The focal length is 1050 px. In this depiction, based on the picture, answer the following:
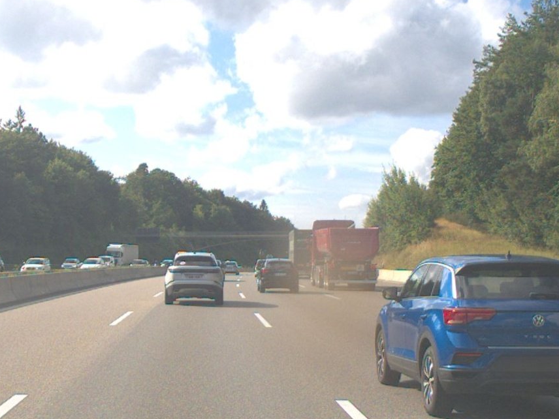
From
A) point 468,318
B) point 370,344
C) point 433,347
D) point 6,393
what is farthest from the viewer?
point 370,344

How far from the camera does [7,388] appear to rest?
11.9 meters

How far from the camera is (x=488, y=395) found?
28.9ft

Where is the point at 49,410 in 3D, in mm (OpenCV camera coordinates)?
(-2305, 1921, 10411)

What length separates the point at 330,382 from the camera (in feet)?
42.6

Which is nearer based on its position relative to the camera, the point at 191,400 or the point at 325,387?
the point at 191,400

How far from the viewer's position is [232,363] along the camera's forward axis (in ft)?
50.3

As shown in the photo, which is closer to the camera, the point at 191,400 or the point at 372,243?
the point at 191,400

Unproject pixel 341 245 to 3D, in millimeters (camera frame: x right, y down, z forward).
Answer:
(3030, 1693, 51644)

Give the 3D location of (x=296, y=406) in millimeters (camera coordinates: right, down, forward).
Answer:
(176, 1971, 11023)

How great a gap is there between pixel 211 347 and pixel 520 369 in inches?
384

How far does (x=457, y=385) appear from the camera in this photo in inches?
382

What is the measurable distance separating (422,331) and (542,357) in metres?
2.30

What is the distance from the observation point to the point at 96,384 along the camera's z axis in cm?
1253

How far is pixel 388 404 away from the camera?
11.2m

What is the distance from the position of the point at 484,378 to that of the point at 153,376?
579 centimetres

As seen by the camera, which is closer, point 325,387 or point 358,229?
point 325,387

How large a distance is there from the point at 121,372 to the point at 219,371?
134 cm

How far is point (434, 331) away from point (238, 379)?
3.57 m

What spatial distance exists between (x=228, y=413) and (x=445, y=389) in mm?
2123

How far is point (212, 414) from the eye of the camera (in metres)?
10.3

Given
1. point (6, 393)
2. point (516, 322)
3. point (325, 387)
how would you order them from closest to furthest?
1. point (516, 322)
2. point (6, 393)
3. point (325, 387)

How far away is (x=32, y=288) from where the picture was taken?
1496 inches
